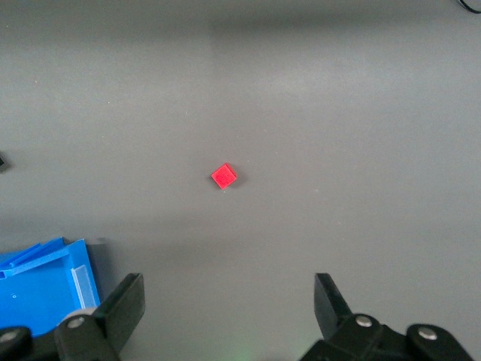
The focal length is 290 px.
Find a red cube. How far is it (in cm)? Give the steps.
Pixel: (224, 176)
Opposite edges: (216, 182), (232, 169)
Size in pixels = √((232 - 216)² + (182 - 169)²) = 21 px
Actual size ≈ 4.0 cm
Depth = focal length × actual size / size in pixels = 290 × 4.0 / 21 = 55.2 cm
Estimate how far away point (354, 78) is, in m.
0.562
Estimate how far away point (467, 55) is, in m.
0.550
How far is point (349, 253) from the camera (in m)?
0.632
